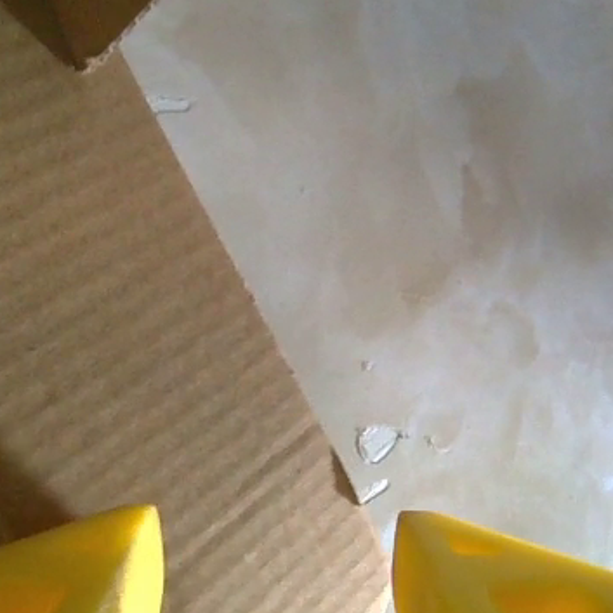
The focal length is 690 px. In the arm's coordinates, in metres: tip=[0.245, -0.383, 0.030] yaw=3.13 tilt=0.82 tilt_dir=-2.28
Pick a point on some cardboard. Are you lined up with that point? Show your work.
Cardboard: at (7, 254)
Where the gripper would land if it went straight down: (220, 524)
Offset right in the picture ~ -0.034 m
Offset up in the picture ~ 0.040 m
Picture right, in the arm's axes = (cos(yaw), sin(yaw)) = (cos(3.13), sin(3.13)) = (-1.000, 0.012)
Picture up, in the arm's axes = (-sin(yaw), cos(yaw)) = (-0.012, -1.000)
Move = offset right * picture right + offset up * picture up = -0.034 * (-1.000, 0.012) + 0.040 * (-0.012, -1.000) = (0.034, -0.040) m
Goal = tip + move = (0.245, -0.383) + (0.034, -0.040) = (0.279, -0.423) m
Distance to move = sqrt(0.034**2 + (-0.040)**2) = 0.052 m
Lined up (within 0.02 m)? 0.052 >= 0.02, so no
